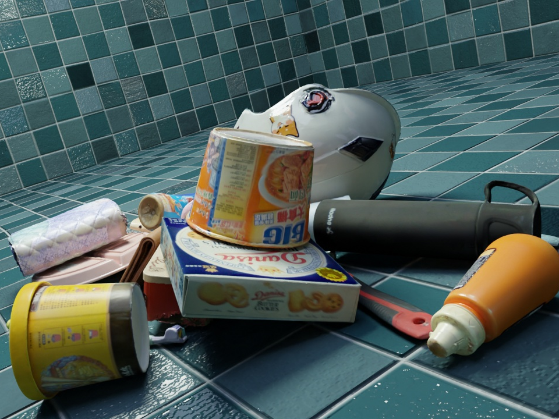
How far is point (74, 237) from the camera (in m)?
0.905
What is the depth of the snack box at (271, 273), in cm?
58.8
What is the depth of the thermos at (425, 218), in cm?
62.8
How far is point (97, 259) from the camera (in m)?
0.920
